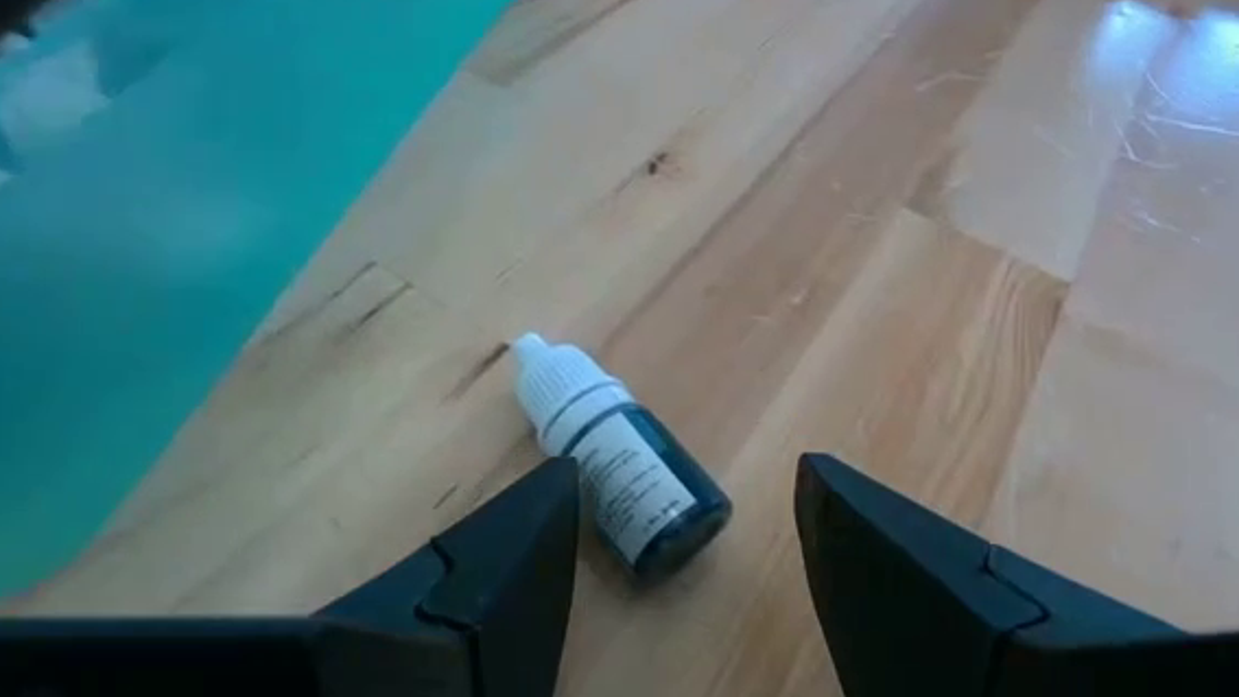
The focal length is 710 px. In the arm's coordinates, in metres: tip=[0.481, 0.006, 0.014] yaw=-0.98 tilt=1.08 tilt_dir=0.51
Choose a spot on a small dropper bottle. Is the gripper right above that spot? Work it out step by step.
Small dropper bottle: pixel (658, 499)
Going straight down, the gripper lands at: (692, 491)
Error right in the picture ≈ -0.006 m
Error up in the picture ≈ -0.005 m
Picture right, in the arm's axes = (cos(yaw), sin(yaw)) = (cos(-0.98), sin(-0.98)) = (0.557, -0.830)
Picture up, in the arm's axes = (-sin(yaw), cos(yaw)) = (0.830, 0.557)
Move = error right × picture right + error up × picture up = -0.006 × (0.557, -0.830) + (-0.005) × (0.830, 0.557) = (-0.007, 0.002) m
Target = tip + move = (0.481, 0.006) + (-0.007, 0.002) = (0.474, 0.008) m
Distance to move = √((-0.007)² + 0.002²) = 0.007 m
Lined up (within 0.02 m)? 0.007 < 0.02, so yes
